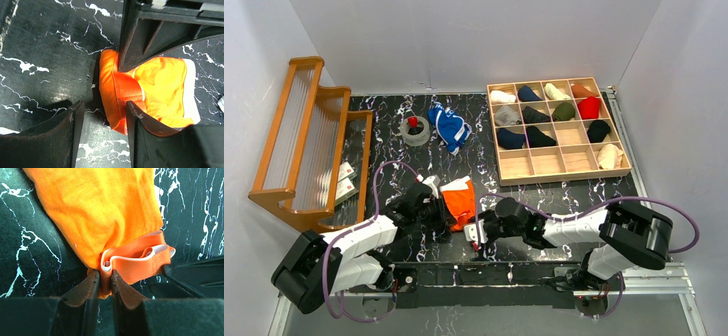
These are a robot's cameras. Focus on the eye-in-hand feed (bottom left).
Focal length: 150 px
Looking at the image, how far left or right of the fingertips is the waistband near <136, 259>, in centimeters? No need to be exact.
right 3 centimeters

